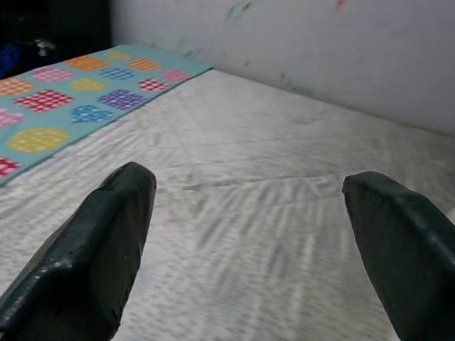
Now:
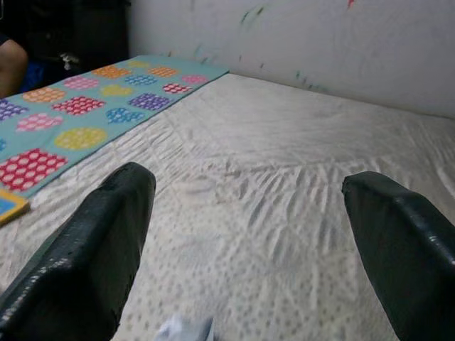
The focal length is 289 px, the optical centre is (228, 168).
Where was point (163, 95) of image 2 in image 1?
[137, 92]
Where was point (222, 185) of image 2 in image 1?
[178, 201]
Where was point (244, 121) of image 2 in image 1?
[217, 126]
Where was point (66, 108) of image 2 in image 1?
[29, 103]
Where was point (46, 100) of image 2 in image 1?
[10, 92]
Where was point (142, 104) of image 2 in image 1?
[113, 102]
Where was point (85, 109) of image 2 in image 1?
[50, 105]
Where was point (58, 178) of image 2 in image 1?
[4, 186]
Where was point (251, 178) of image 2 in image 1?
[211, 194]
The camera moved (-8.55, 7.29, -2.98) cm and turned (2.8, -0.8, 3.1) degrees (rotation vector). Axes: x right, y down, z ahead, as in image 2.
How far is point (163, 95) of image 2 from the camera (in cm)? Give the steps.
In image 1: (137, 92)
Lens distortion: small
Corrected for the turn = (137, 92) rotated by (-2.8, 0.8, -3.1) degrees = (139, 112)
Shift in x = 139 - 163 = -24 px
Pixels from centre = 139 - 228 = -89 px
Depth = (focal length × move right - pixels from centre × move ahead) / shift = (289 × (-8.55) - (-89) × (-2.98)) / (-24) = (-2470.95 - 265.22) / (-24) = -2736.17 / (-24) = 114.0 cm
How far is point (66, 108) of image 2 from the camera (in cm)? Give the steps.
In image 1: (29, 103)
Lens distortion: small
Corrected for the turn = (29, 103) rotated by (-2.8, 0.8, -3.1) degrees = (34, 129)
Shift in x = 34 - 66 = -32 px
Pixels from centre = 34 - 228 = -194 px
Depth = (focal length × move right - pixels from centre × move ahead) / shift = (289 × (-8.55) - (-194) × (-2.98)) / (-32) = (-2470.95 - 578.12) / (-32) = -3049.07 / (-32) = 95.3 cm
